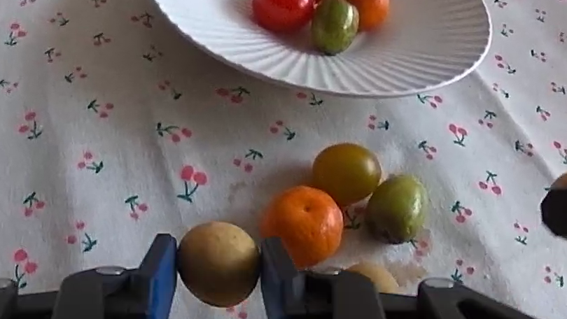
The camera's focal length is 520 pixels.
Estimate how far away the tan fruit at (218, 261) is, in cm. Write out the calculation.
Physical size ≈ 2.3 cm
Edge pixels: (218, 222), (218, 306)
Size in pixels = 306 − 222 = 84 px
Depth = focal length × physical size / size in pixels = 520 × 2.3 / 84 = 14.2 cm
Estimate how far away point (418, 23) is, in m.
0.313
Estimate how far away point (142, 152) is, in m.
0.252
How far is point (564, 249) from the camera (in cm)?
22.5
